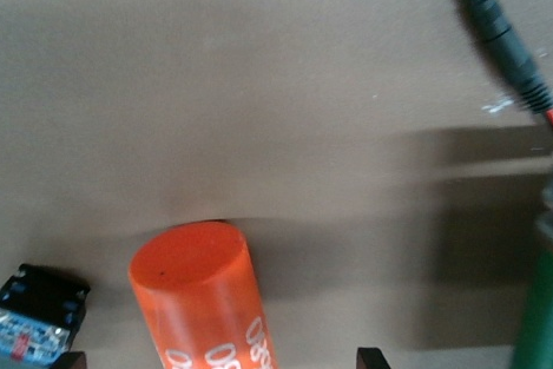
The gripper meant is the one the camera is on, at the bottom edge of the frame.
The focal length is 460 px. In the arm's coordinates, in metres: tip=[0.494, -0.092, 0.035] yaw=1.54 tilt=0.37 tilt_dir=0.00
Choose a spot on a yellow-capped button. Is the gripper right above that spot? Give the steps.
Yellow-capped button: at (20, 336)
Going straight down, the gripper lands at: (225, 345)
Error right in the image ≈ -0.084 m
Error up in the image ≈ -0.006 m
Image right, in the arm's axes = (cos(yaw), sin(yaw)) = (cos(1.54), sin(1.54)) = (0.031, 1.000)
Image up, in the arm's axes = (-sin(yaw), cos(yaw)) = (-1.000, 0.031)
Move = error right × image right + error up × image up = -0.084 × (0.031, 1.000) + (-0.006) × (-1.000, 0.031) = (0.003, -0.084) m
Goal = tip + move = (0.494, -0.092) + (0.003, -0.084) = (0.497, -0.176) m
Distance to move = √(0.003² + (-0.084)²) = 0.084 m
Lined up (within 0.02 m)? 0.084 ≥ 0.02, so no
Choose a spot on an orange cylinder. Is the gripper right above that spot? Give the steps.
Orange cylinder: at (206, 329)
Going straight down, the gripper lands at: (225, 345)
Error right in the image ≈ -0.006 m
Error up in the image ≈ 0.009 m
Image right, in the arm's axes = (cos(yaw), sin(yaw)) = (cos(1.54), sin(1.54)) = (0.031, 1.000)
Image up, in the arm's axes = (-sin(yaw), cos(yaw)) = (-1.000, 0.031)
Move = error right × image right + error up × image up = -0.006 × (0.031, 1.000) + 0.009 × (-1.000, 0.031) = (-0.009, -0.006) m
Goal = tip + move = (0.494, -0.092) + (-0.009, -0.006) = (0.485, -0.098) m
Distance to move = √((-0.009)² + (-0.006)²) = 0.011 m
Lined up (within 0.02 m)? 0.011 < 0.02, so yes
